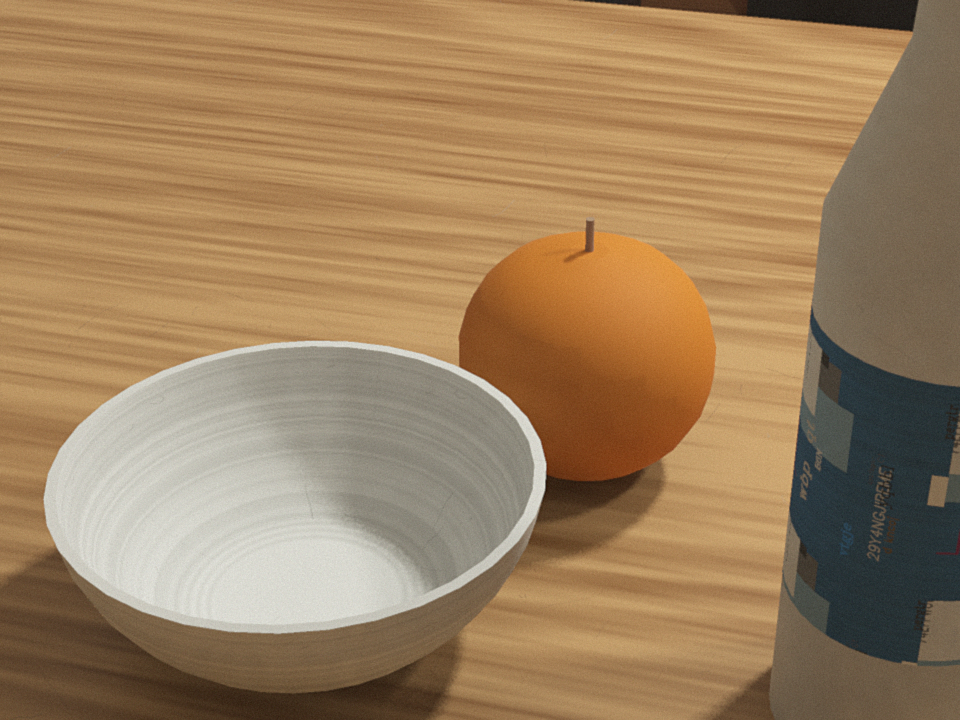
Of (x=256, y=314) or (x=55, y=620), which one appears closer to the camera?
(x=55, y=620)

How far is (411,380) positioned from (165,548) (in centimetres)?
8.4

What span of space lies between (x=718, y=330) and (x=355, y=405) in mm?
153

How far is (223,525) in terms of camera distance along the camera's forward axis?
1.603 feet

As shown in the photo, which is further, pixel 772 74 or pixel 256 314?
pixel 772 74

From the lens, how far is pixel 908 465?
363 millimetres

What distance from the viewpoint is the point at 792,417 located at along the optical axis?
1.798ft

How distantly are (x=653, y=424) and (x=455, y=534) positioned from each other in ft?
0.211

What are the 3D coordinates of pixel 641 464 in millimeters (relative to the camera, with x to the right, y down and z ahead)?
(47, 30, 499)

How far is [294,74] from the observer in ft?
2.603

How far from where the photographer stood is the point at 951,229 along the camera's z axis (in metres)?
0.337

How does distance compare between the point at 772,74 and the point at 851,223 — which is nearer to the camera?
the point at 851,223

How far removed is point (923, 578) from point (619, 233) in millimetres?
299

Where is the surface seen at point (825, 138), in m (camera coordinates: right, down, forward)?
(0.147, -0.094, 0.729)

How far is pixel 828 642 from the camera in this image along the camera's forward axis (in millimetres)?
399

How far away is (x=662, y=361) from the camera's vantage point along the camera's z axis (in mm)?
481

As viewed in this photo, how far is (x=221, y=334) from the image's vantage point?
0.594 metres
